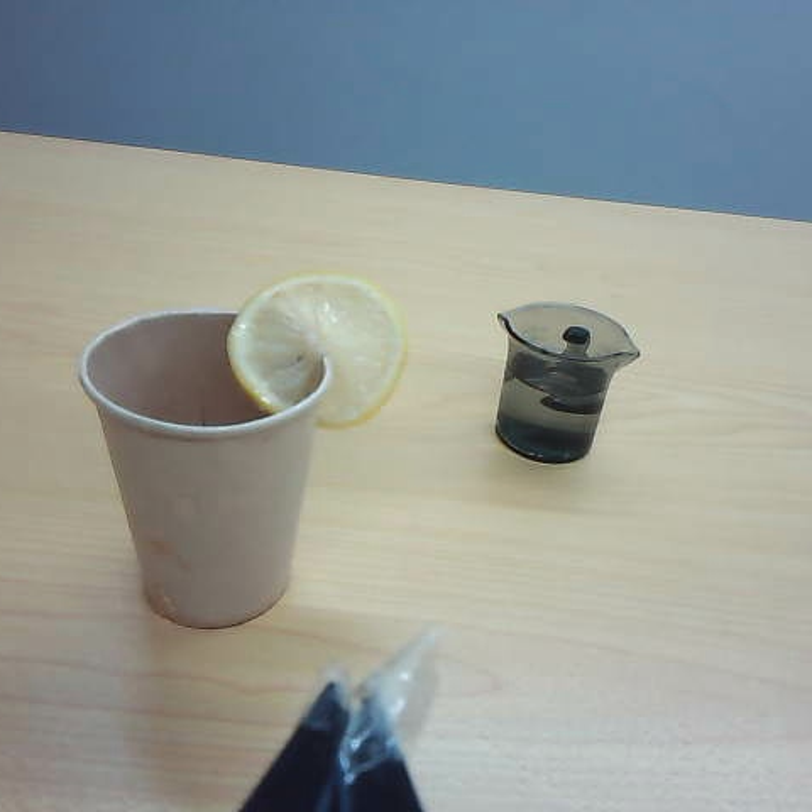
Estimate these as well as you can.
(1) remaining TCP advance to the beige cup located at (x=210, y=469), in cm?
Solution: 11.9 cm
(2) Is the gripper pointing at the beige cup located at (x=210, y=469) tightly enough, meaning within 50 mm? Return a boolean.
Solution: false
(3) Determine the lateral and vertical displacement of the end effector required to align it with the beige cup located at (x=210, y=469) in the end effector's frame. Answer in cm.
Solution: left: 5.3 cm and down: 4.3 cm
